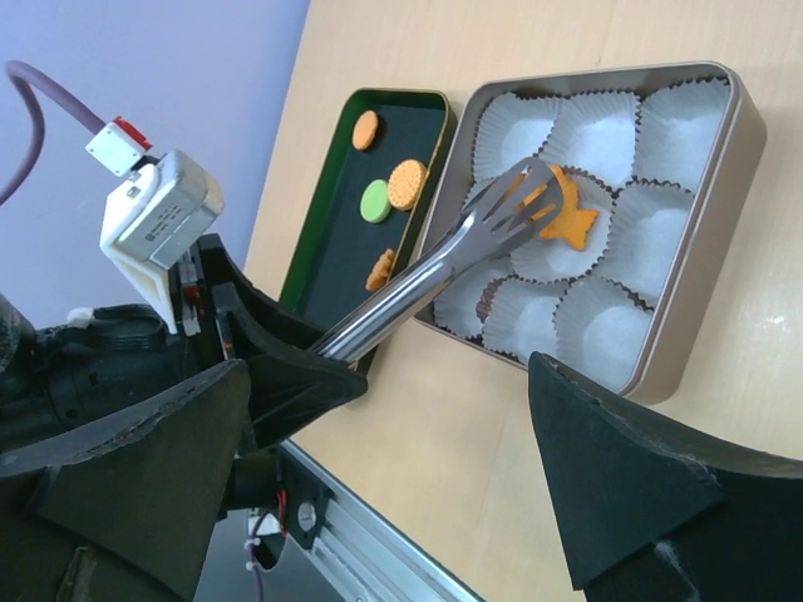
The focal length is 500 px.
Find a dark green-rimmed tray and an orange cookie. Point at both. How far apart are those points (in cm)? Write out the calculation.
Dark green-rimmed tray: pixel (339, 250), depth ≈ 55.7 cm
Orange cookie: pixel (405, 182), depth ≈ 46.6 cm
Difference across the image ≈ 9.2 cm
Depth difference = 55.7 - 46.6 = 9.1 cm
Distance = √(difference across the image² + depth difference²) = √(9.2² + 9.1²) = 12.9 cm
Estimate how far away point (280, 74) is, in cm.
75.9
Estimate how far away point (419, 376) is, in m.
0.43
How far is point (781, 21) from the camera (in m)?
0.28
